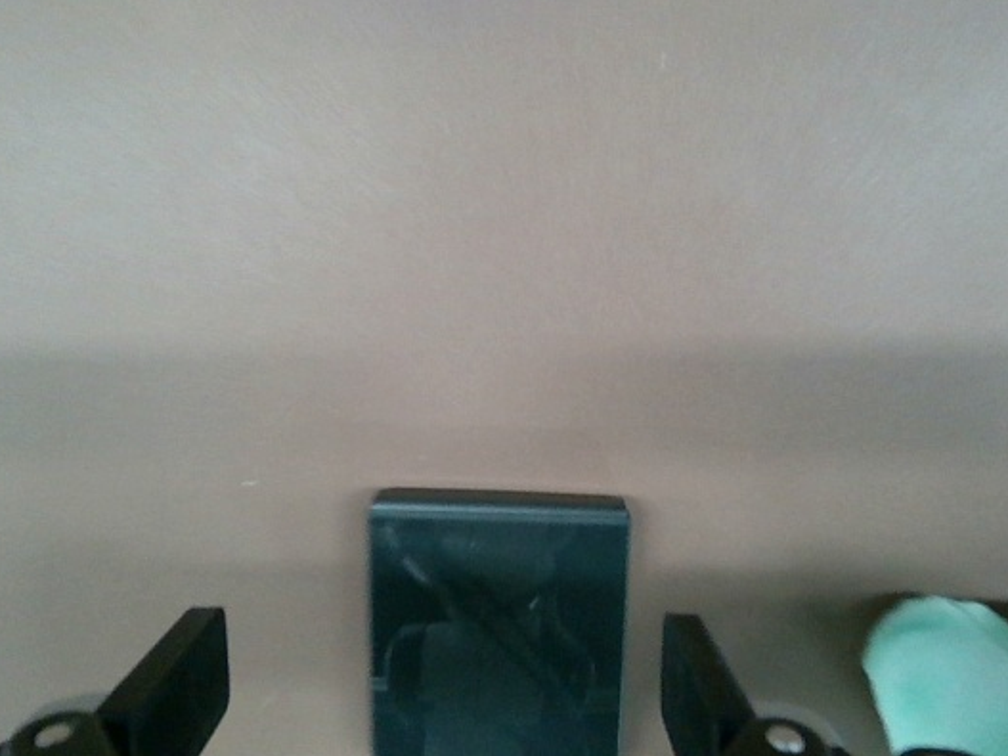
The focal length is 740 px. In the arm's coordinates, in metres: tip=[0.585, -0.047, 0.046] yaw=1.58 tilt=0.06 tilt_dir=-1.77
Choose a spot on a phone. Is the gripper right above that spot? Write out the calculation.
Phone: pixel (496, 634)
Going straight down, the gripper lands at: (470, 556)
Error right in the image ≈ 0.007 m
Error up in the image ≈ -0.024 m
Image right, in the arm's axes = (cos(yaw), sin(yaw)) = (cos(1.58), sin(1.58)) = (-0.009, 1.000)
Image up, in the arm's axes = (-sin(yaw), cos(yaw)) = (-1.000, -0.009)
Move = error right · image right + error up · image up = 0.007 · (-0.009, 1.000) + (-0.024) · (-1.000, -0.009) = (0.024, 0.007) m
New position = tip + move = (0.585, -0.047) + (0.024, 0.007) = (0.609, -0.040) m
Distance to move = √(0.024² + 0.007²) = 0.025 m
Lined up (within 0.02 m)? 0.025 ≥ 0.02, so no
